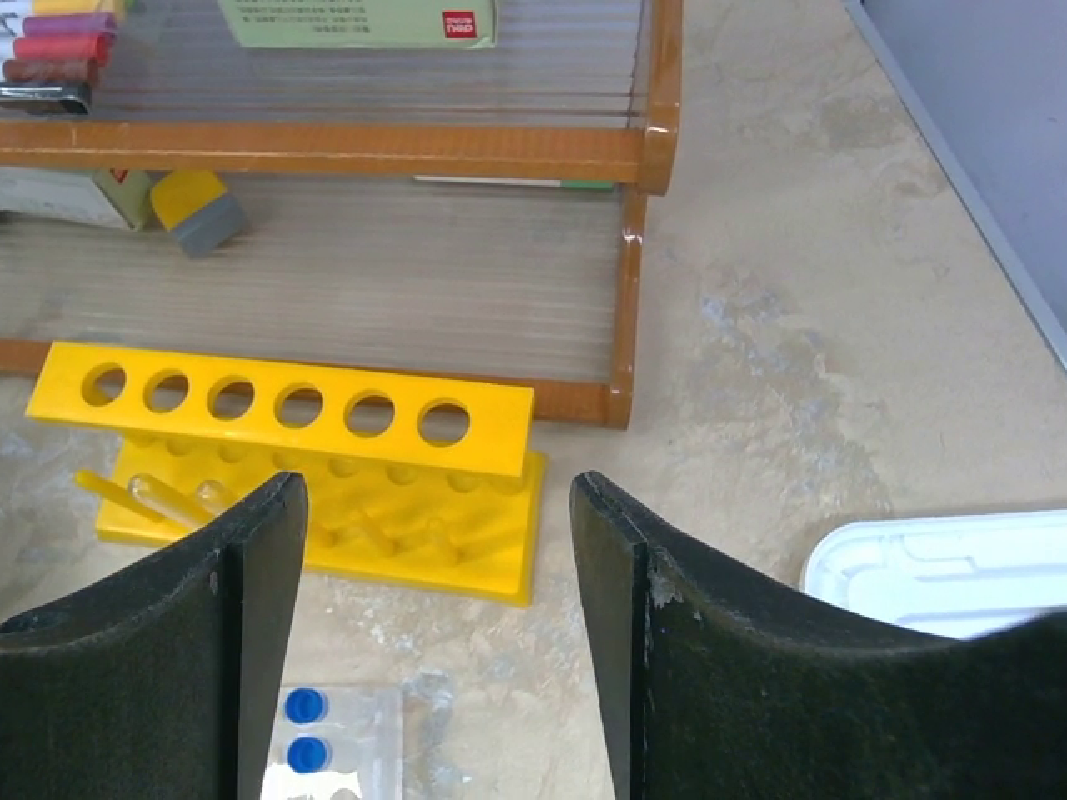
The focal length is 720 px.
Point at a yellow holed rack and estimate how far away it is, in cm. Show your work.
Position in the image: (424, 500)
Opposite edges: (121, 450), (537, 497)
Size in pixels = sqrt((537 - 121)^2 + (497 - 450)^2) = 419 px
Physical size ≈ 22.9 cm
Depth = focal length * physical size / size in pixels = 720 * 22.9 / 419 = 39.4 cm
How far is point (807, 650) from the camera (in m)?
0.054
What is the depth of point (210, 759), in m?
0.089
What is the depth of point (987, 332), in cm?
37.3
